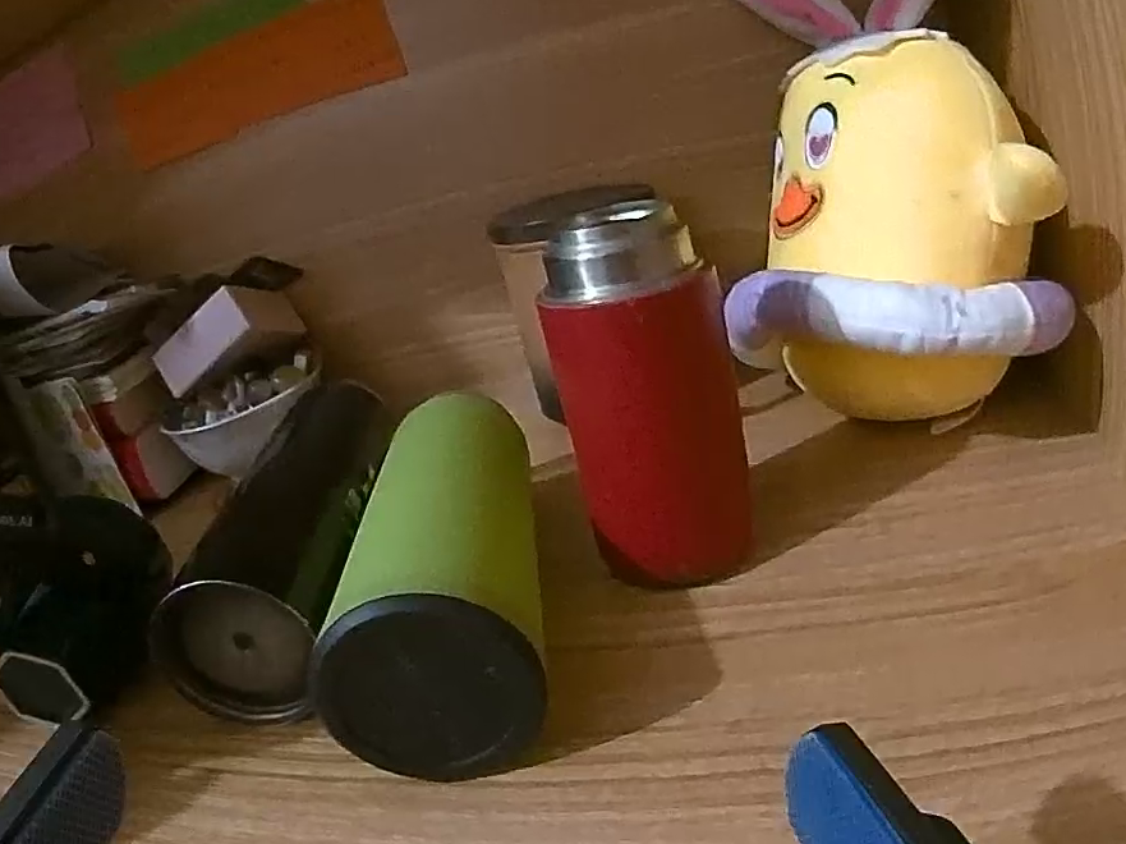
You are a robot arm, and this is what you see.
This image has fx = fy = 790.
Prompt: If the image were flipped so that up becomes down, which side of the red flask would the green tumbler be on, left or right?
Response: left

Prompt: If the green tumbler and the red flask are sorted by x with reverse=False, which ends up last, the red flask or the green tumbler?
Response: the red flask

